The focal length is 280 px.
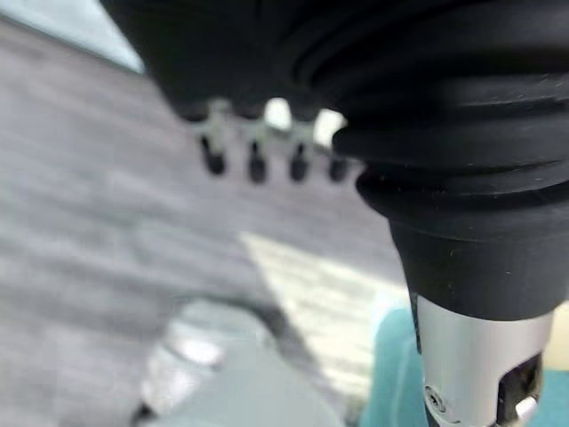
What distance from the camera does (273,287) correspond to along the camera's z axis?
2.074 feet

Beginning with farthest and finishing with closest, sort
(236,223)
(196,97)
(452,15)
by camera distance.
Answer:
(236,223)
(196,97)
(452,15)

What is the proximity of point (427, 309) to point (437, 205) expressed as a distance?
0.059 meters

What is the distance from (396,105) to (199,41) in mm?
56

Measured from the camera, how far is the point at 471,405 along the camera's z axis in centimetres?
11.6

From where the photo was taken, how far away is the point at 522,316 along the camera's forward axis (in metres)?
0.093

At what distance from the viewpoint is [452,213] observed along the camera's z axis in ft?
0.223

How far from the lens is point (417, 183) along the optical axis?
0.243 feet

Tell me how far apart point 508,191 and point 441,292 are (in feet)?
0.156

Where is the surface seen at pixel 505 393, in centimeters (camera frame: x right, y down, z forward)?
(8.5, 6.5, 11.0)

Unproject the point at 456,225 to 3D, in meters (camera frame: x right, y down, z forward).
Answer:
(0.041, -0.001, 0.069)

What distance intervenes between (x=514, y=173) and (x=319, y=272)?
2.007 ft

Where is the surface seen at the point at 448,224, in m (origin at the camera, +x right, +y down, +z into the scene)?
(0.039, -0.001, 0.070)

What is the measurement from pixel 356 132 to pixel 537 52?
0.036 metres

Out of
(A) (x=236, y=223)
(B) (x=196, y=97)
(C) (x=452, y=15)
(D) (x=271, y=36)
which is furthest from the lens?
(A) (x=236, y=223)

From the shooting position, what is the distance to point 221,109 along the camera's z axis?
0.114 metres

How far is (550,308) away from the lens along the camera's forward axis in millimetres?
94

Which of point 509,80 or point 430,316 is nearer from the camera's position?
point 509,80

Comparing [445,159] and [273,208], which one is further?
[273,208]

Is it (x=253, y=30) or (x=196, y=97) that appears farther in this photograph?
(x=196, y=97)

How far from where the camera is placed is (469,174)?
65 millimetres

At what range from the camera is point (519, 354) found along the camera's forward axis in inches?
3.95
